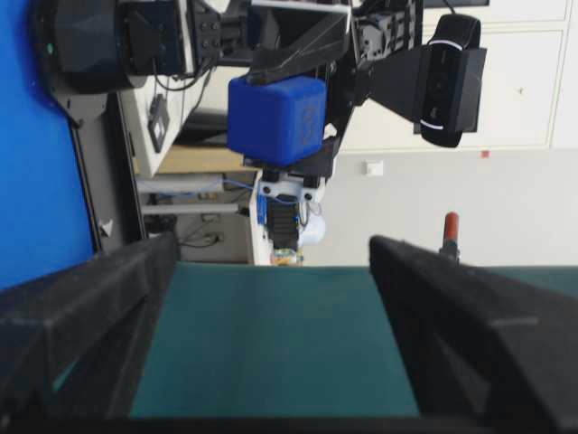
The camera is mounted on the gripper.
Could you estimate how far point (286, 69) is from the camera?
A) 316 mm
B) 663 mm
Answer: A
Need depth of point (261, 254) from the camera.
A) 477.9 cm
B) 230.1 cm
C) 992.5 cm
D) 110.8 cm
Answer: B
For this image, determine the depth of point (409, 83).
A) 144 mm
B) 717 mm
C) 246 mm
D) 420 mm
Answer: D
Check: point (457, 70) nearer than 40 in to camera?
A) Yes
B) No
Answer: A
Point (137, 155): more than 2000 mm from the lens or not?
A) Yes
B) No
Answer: B
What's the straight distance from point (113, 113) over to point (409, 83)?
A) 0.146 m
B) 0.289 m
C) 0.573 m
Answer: C
